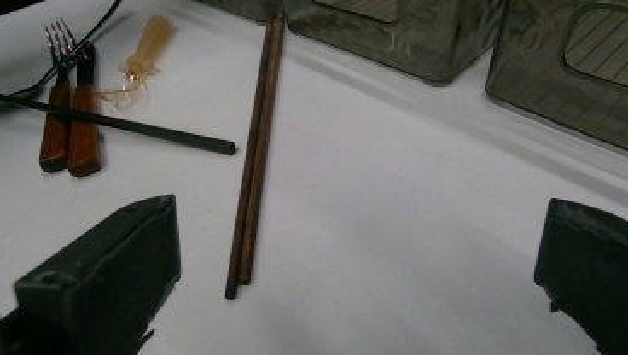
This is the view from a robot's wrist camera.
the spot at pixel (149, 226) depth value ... 7.0 centimeters
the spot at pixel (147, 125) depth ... 23.4 centimeters
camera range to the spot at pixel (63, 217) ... 19.8 centimeters
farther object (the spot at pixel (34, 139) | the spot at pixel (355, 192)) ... the spot at pixel (34, 139)
